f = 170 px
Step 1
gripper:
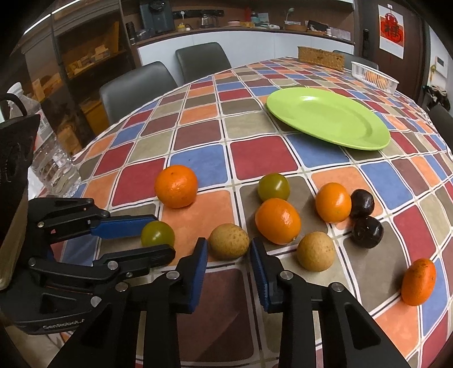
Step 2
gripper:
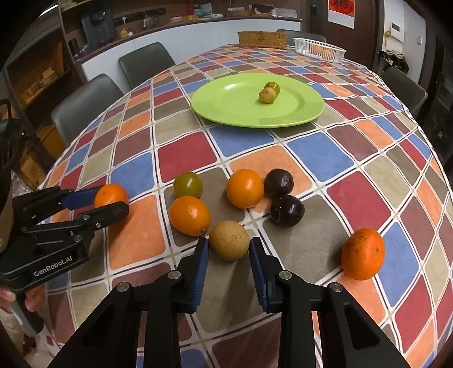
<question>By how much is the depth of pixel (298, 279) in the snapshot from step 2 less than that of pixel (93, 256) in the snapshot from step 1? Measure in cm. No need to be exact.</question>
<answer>6</answer>
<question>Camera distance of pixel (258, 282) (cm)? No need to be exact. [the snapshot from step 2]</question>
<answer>8</answer>
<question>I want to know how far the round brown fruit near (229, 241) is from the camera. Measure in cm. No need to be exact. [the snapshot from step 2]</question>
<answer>11</answer>
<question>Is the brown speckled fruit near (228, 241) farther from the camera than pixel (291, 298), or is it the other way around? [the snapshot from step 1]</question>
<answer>brown speckled fruit near (228, 241)</answer>
